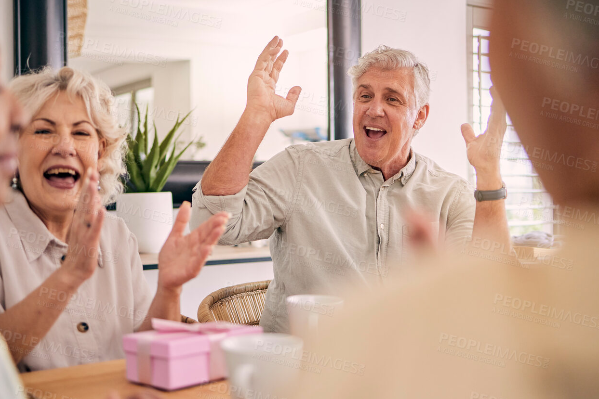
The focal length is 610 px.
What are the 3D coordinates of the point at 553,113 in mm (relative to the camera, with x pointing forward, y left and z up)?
(281, -118, 40)

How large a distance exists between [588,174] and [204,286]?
6.36ft

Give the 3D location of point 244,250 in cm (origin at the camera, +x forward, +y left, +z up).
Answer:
(214, 19, -18)

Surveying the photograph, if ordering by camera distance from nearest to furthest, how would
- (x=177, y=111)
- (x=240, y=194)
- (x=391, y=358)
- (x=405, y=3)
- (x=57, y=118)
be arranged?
(x=391, y=358)
(x=57, y=118)
(x=240, y=194)
(x=177, y=111)
(x=405, y=3)

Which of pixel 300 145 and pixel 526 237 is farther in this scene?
pixel 526 237

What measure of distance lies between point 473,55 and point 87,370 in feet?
7.79

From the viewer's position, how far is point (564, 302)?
0.90 ft

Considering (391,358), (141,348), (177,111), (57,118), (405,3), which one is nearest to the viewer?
(391,358)

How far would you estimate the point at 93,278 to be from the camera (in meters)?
1.09

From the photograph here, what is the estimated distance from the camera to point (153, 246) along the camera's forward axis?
188cm

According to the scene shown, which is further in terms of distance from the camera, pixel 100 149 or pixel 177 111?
pixel 177 111

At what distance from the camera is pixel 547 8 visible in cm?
27

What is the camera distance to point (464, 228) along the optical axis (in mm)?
1595

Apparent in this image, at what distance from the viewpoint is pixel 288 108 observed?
4.87 feet

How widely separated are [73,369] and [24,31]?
4.32 feet

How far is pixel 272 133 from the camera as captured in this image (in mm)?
2341

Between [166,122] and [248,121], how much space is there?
672mm

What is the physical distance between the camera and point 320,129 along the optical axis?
240 cm

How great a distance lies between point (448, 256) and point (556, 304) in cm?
5

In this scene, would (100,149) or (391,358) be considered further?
(100,149)

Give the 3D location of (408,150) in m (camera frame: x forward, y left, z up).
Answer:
(1.72, -0.31, 0.14)

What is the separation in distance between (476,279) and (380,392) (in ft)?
0.22

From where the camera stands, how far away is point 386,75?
1.69 meters
